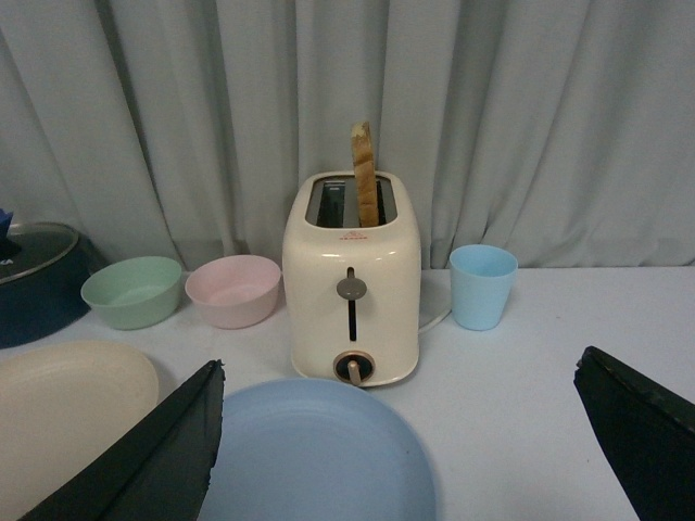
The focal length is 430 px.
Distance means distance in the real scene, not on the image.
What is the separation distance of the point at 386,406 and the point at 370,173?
21.5 centimetres

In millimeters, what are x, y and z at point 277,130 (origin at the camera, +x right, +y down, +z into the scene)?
(-82, -157, 501)

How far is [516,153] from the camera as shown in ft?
1.676

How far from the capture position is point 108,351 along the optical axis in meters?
0.468

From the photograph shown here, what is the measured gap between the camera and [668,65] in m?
0.457

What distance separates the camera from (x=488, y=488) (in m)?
0.344

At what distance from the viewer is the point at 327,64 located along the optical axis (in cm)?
46.8

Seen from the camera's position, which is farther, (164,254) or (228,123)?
(164,254)

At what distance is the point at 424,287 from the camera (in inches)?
23.04

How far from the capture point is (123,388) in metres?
0.438

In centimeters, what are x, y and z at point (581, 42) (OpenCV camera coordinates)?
(24.4, -23.4, 44.9)

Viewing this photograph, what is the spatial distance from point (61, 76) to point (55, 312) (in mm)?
272

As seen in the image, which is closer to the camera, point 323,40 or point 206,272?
point 323,40

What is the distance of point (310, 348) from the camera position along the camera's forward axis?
16.03 inches

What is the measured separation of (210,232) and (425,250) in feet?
0.973

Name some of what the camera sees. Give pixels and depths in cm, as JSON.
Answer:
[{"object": "light blue plate", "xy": [320, 457], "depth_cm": 36.3}]

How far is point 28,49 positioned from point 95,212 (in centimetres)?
19.5

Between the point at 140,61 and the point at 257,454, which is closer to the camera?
the point at 257,454
